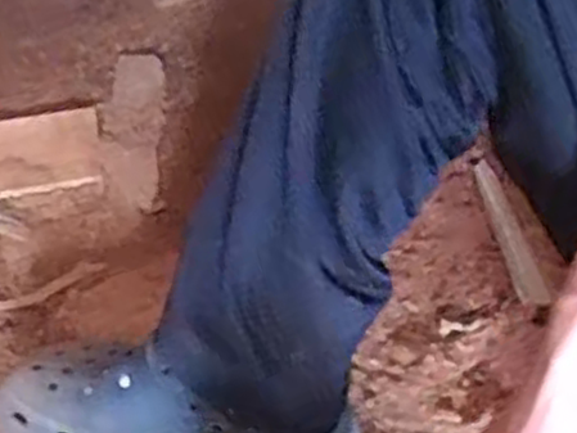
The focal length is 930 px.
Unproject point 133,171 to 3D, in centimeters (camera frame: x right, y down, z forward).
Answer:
(-14.4, -4.2, 86.5)

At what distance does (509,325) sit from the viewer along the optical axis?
0.790 meters

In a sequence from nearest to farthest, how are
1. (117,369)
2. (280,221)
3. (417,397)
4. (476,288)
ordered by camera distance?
1. (280,221)
2. (117,369)
3. (417,397)
4. (476,288)

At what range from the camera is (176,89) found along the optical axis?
3.152 feet

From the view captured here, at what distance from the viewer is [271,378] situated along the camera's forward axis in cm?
61.9

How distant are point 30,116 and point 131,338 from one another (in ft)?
0.922

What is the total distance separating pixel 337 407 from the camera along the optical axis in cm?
64.0

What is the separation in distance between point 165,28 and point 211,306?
1.616 feet

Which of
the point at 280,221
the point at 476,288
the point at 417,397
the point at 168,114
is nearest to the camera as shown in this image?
the point at 280,221

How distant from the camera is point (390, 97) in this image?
21.82 inches

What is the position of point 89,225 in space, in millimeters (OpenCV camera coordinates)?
(-176, 8, 827)

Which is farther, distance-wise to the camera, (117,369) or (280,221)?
(117,369)

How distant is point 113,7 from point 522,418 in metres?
0.713

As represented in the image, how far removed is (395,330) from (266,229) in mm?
251

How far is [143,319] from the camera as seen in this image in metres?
0.764

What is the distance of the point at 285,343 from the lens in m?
0.610

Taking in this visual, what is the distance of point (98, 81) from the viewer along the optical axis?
37.24 inches

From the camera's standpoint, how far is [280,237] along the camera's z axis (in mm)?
583

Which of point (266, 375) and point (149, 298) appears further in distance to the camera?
point (149, 298)

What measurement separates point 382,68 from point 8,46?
22.33 inches

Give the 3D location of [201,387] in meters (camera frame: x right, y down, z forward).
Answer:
(-0.057, 0.111, 0.612)

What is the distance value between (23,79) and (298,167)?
0.485m
